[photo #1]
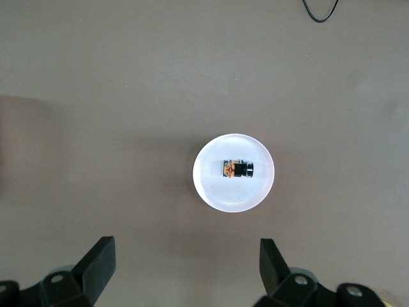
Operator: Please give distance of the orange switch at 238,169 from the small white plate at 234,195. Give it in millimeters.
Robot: 77
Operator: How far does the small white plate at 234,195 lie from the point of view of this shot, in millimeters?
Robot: 589
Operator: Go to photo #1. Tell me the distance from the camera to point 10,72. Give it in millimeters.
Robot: 535
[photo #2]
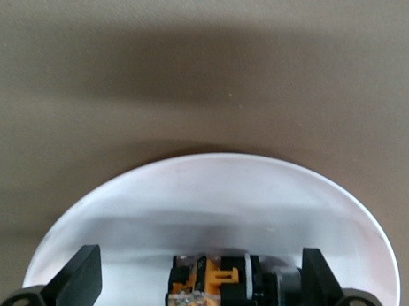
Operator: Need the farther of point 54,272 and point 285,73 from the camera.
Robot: point 54,272
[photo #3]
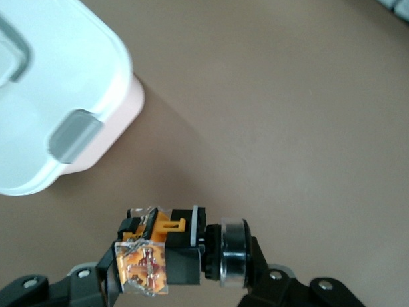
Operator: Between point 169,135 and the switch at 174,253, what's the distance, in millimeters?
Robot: 334
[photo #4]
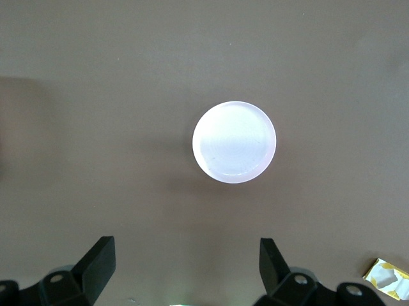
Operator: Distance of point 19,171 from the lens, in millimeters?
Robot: 583
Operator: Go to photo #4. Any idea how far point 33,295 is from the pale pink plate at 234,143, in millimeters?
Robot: 490
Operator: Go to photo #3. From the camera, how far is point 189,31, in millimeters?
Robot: 443
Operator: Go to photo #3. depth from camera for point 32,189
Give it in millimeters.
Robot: 310
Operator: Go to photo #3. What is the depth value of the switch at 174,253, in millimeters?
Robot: 120
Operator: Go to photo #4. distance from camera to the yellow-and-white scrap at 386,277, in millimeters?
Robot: 631
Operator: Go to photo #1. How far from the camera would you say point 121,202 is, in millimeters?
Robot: 593
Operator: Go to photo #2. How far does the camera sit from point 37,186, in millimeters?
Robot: 166
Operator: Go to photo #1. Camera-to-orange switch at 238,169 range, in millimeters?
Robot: 547
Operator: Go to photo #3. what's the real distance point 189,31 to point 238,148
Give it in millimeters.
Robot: 219
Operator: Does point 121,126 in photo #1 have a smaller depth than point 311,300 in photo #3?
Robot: No
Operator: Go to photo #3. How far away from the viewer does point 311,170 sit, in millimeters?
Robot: 417
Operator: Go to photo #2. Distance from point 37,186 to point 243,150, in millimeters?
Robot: 98
